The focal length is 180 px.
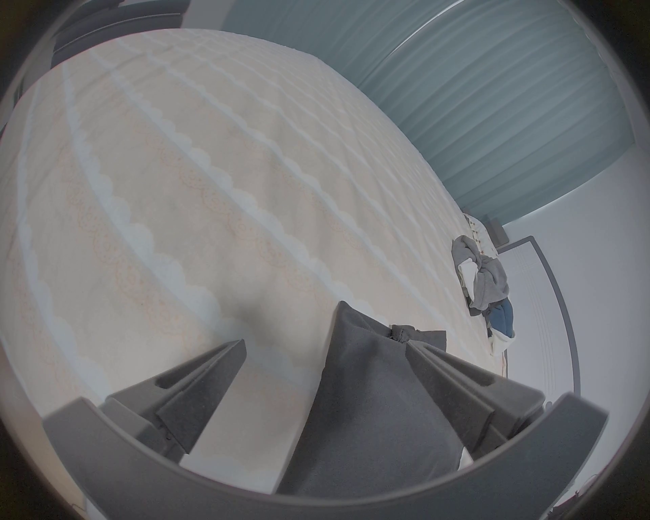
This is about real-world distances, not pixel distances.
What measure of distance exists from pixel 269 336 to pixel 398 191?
1.146ft

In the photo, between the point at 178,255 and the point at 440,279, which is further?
the point at 440,279

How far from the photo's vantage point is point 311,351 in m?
0.118

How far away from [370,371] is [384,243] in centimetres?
15.5

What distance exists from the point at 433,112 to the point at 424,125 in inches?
4.96

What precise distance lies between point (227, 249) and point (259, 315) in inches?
1.92

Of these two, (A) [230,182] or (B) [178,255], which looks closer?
(B) [178,255]

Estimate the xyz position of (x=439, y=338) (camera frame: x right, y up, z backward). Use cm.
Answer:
(16.3, -11.1, -20.8)

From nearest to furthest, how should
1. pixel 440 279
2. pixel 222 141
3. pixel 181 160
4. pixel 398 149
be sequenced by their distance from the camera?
pixel 181 160, pixel 222 141, pixel 440 279, pixel 398 149

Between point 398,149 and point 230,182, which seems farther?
point 398,149

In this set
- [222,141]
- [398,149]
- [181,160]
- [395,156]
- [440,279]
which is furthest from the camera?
[398,149]

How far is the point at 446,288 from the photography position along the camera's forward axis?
31.0cm

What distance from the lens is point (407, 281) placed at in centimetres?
22.4

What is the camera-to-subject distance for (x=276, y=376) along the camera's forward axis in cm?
9.7

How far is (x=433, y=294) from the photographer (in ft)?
0.863

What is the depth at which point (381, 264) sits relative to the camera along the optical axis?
0.660ft

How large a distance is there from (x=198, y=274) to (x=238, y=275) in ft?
0.084

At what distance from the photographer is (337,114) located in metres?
0.321

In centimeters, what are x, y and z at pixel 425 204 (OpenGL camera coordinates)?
(27.6, 15.3, -42.8)

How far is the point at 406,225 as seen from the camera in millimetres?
288

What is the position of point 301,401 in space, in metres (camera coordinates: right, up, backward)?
(-0.015, -0.095, -0.099)

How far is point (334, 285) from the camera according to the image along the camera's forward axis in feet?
0.495

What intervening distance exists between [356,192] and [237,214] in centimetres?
16.3
